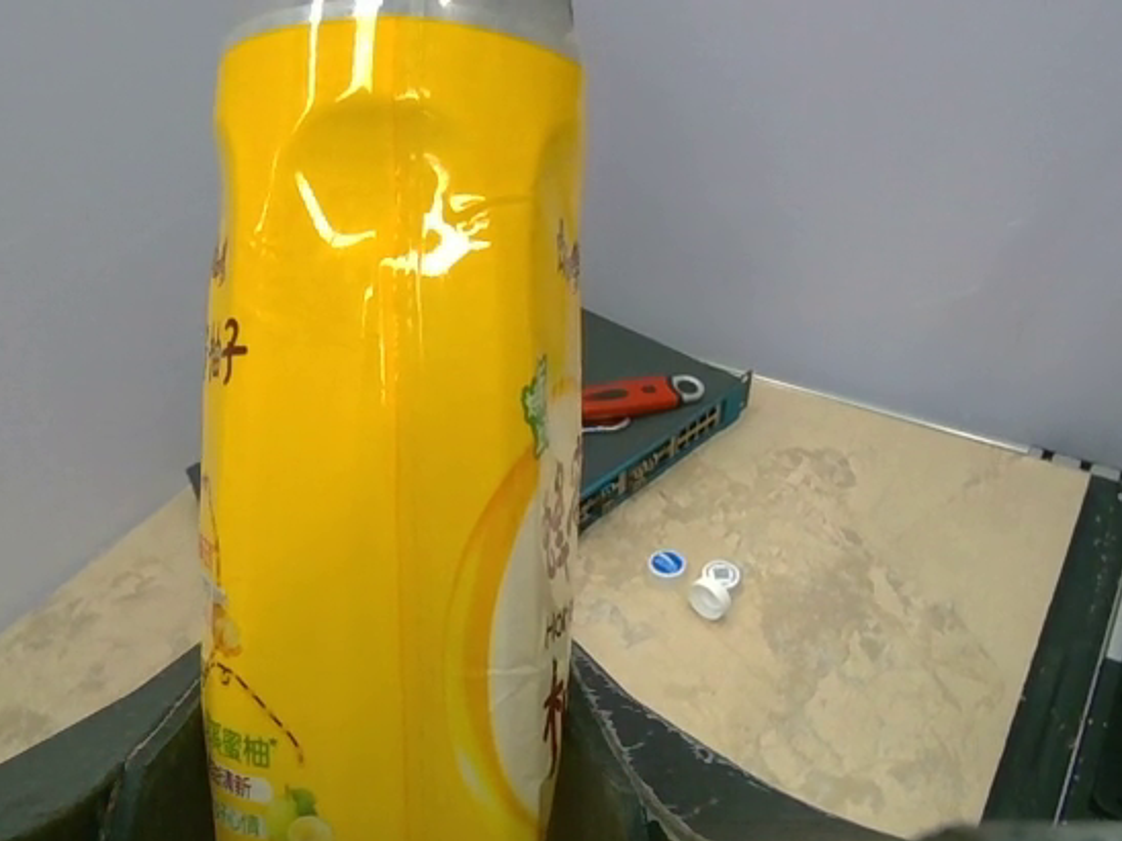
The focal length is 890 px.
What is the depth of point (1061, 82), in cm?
65.0
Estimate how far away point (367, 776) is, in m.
0.09
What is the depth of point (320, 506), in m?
0.09
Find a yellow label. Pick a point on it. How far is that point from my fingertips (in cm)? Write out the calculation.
Where the fingertips would meet: at (397, 641), depth ~ 14.8 cm
Yellow label: at (390, 469), depth ~ 9.3 cm
Forward = object depth - fingertip depth = 9.3 - 14.8 = -5.5 cm
Right of the fingertips ~ 0.2 cm
Down from the fingertips ~ -2.7 cm
Straight-line distance = sqrt(forward**2 + right**2 + down**2) = sqrt((-5.5)**2 + 0.2**2 + (-2.7)**2) = 6.1 cm
